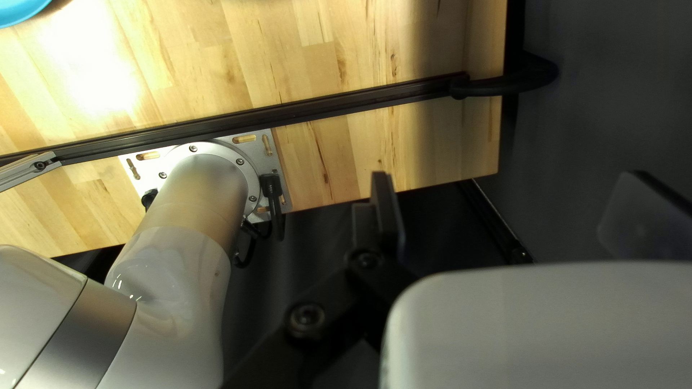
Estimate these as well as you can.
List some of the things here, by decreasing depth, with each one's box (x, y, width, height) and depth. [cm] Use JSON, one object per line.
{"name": "black metal rail", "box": [456, 179, 78, 85], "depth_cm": 65.3}
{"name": "black metal rail", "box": [0, 53, 558, 113], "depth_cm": 41.9}

